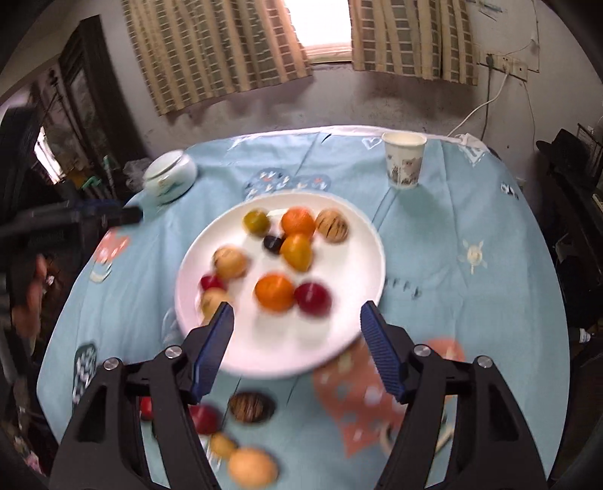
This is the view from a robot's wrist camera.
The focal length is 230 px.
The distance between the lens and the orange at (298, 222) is 11 in.
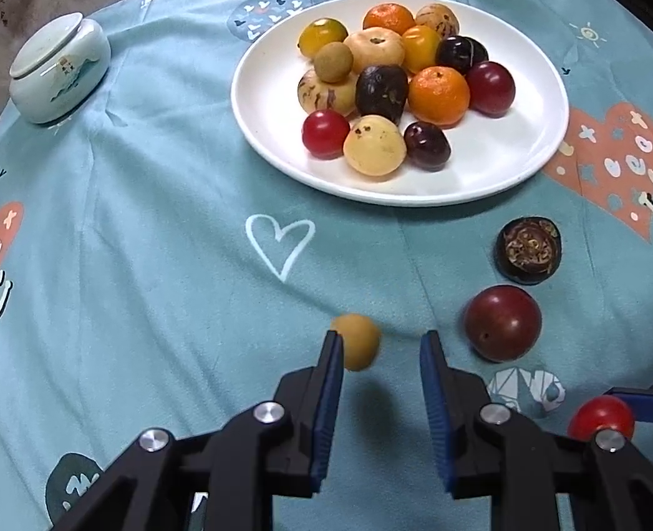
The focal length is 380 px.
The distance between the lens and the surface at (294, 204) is 10 in.
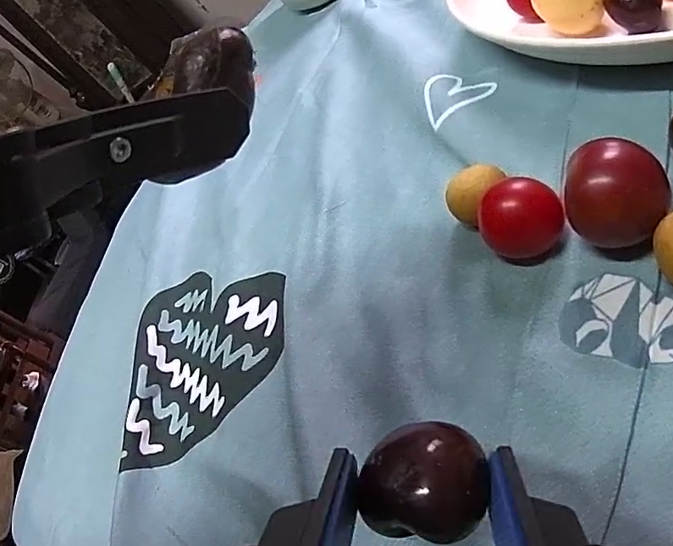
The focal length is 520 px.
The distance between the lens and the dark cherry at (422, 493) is 4 in.
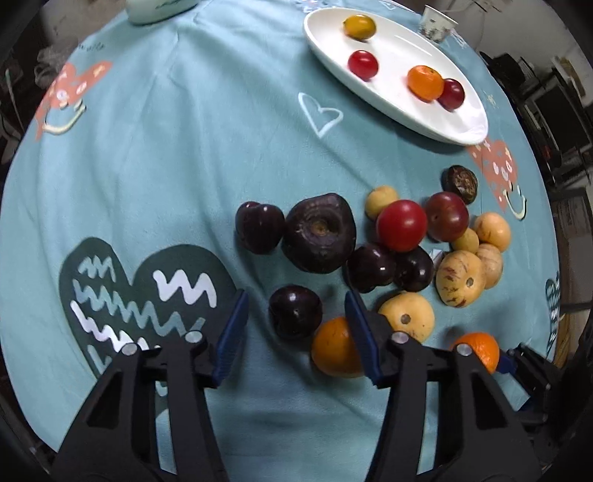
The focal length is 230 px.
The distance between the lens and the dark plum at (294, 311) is 5 in.
